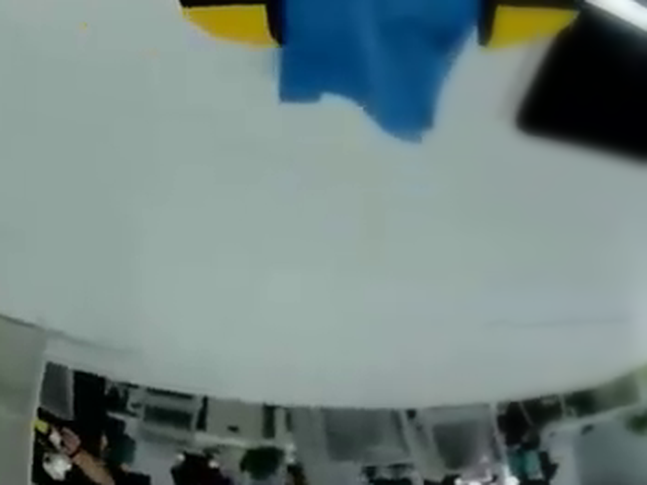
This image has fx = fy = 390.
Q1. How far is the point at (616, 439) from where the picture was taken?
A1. 398.9 centimeters.

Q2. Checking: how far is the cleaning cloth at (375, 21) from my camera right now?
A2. 13.9 centimeters.

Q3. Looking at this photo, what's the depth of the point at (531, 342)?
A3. 52.6 centimeters.

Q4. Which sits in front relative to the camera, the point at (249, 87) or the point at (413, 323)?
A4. The point at (249, 87).

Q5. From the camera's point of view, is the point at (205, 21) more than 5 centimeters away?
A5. Yes.

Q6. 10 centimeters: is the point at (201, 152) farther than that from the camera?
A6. Yes.

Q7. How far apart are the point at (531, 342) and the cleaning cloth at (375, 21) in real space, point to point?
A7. 54.7 centimeters.

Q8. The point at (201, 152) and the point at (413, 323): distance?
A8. 32.1 centimeters.

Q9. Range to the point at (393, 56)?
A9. 15.1 centimeters.

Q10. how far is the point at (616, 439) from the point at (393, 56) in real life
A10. 641.9 centimeters.

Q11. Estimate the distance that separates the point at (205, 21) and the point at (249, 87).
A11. 10.9 centimeters.

